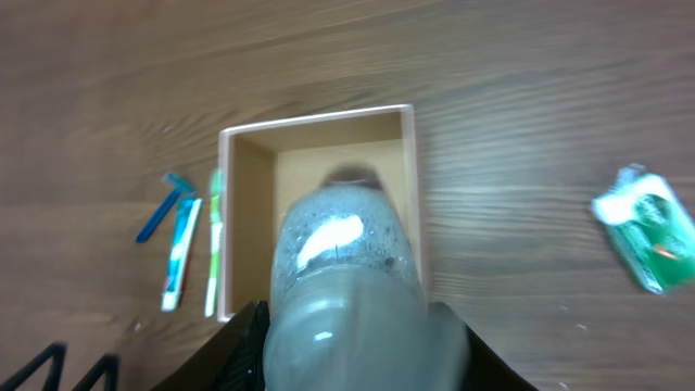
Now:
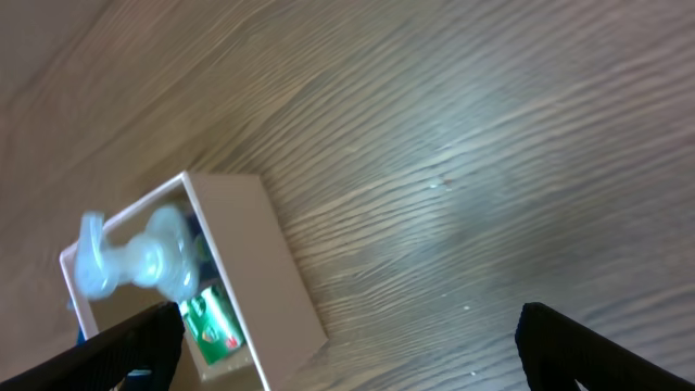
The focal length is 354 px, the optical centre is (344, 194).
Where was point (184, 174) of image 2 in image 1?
[407, 106]
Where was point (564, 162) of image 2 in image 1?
out of view
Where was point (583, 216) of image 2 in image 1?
out of view
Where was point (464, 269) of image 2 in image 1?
[593, 293]
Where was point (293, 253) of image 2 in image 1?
[426, 217]
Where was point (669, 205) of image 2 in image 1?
out of view
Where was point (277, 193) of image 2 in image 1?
[432, 159]
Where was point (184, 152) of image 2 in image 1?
[348, 84]
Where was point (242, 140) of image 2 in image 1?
[417, 98]
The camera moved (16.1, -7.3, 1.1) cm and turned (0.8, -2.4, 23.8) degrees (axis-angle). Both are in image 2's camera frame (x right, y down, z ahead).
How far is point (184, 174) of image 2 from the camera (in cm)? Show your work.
In image 1: (407, 106)
Lens distortion: small
Without the rotation = (407, 106) rotated by (-0.8, 2.4, -23.8) degrees = (382, 90)
Shift in x = 382 - 184 = 198 px
Pixels from centre = 382 - 344 = 38 px
Depth = (focal length * move right - pixels from centre * move ahead) / shift = (354 * 16.1 - 38 * 1.1) / 198 = (5699.4 - 41.8) / 198 = 5657.6 / 198 = 28.6 cm
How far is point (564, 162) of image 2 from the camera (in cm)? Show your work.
In image 1: out of view, so can't triangulate
Estimated depth ~ 27.5 cm
